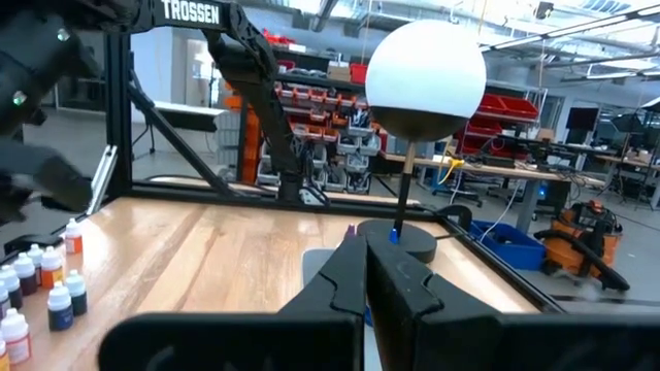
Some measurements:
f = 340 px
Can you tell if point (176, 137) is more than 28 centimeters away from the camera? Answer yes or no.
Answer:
yes
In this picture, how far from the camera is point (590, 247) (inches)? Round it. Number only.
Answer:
95
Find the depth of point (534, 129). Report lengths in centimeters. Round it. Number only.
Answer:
378
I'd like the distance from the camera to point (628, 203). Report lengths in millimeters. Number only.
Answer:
4803
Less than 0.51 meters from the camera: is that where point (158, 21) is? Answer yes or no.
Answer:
yes
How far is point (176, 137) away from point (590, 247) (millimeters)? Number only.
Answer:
2857
